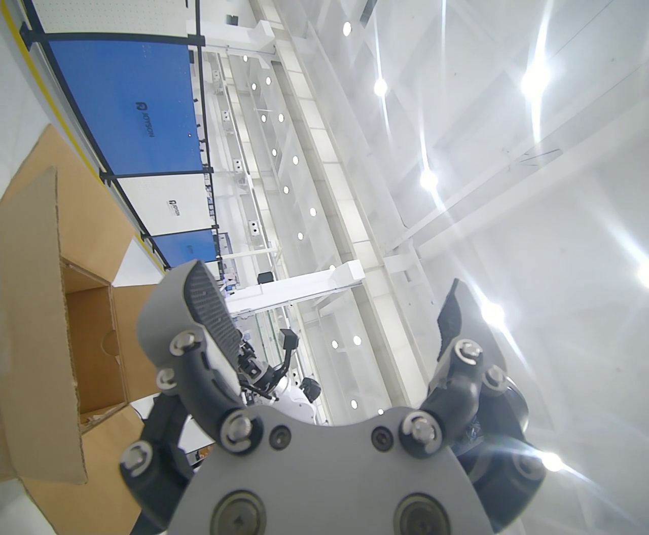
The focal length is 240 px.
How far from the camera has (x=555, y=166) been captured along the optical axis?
2720 mm

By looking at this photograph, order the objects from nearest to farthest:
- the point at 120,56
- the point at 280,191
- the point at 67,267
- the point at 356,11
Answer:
the point at 67,267 < the point at 120,56 < the point at 356,11 < the point at 280,191

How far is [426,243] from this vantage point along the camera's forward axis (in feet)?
15.104

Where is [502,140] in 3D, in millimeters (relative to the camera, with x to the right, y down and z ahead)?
(2278, -1711, 3124)

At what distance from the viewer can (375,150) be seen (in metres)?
5.031

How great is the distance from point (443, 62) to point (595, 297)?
3.859m

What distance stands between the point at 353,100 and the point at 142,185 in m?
4.564

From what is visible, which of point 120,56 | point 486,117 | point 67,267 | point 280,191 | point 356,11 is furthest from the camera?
point 280,191

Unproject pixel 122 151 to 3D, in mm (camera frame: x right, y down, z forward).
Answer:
(-2073, -1143, 2265)

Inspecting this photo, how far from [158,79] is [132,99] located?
29.4cm

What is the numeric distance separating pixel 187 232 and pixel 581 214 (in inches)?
207.75

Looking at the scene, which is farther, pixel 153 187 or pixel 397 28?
pixel 397 28

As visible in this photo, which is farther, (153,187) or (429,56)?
(429,56)

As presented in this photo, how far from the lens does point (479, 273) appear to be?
3.868 m

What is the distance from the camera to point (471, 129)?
3.425 meters

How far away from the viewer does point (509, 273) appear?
136.87 inches

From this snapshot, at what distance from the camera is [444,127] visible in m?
3.740

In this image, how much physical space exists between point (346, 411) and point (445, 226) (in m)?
5.605

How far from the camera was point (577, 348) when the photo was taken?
2.887 meters

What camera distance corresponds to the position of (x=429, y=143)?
4.026 meters

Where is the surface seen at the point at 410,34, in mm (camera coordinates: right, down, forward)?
(1290, -3876, 3772)

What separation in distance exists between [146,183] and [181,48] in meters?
1.575

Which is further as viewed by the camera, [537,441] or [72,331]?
[537,441]
